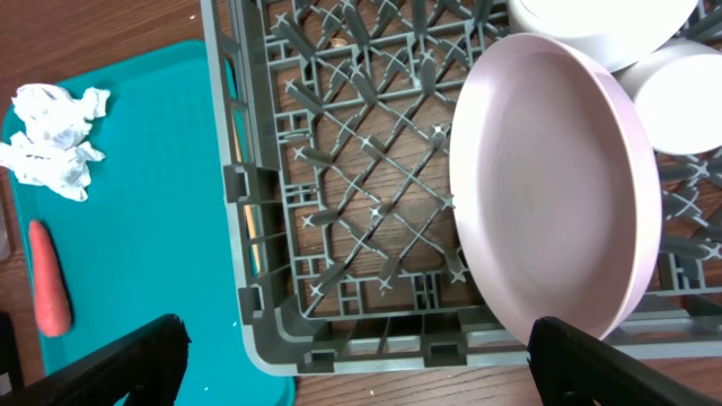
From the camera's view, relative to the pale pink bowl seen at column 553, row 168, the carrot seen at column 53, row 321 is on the left.
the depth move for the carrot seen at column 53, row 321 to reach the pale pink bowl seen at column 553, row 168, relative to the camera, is closer
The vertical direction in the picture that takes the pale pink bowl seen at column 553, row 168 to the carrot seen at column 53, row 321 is down.
